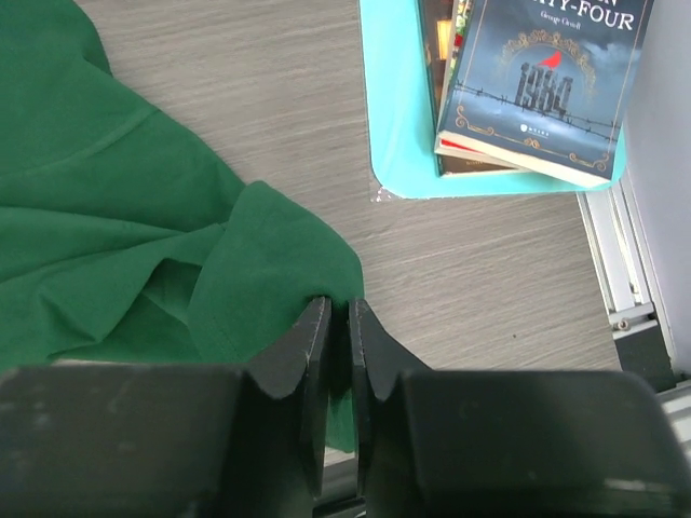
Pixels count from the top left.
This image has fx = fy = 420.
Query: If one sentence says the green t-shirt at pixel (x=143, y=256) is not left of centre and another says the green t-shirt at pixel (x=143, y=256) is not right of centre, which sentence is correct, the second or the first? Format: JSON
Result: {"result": "the second"}
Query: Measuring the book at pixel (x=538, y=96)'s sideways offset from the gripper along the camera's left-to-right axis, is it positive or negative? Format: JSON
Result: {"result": "positive"}
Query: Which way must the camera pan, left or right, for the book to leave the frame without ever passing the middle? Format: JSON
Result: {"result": "left"}
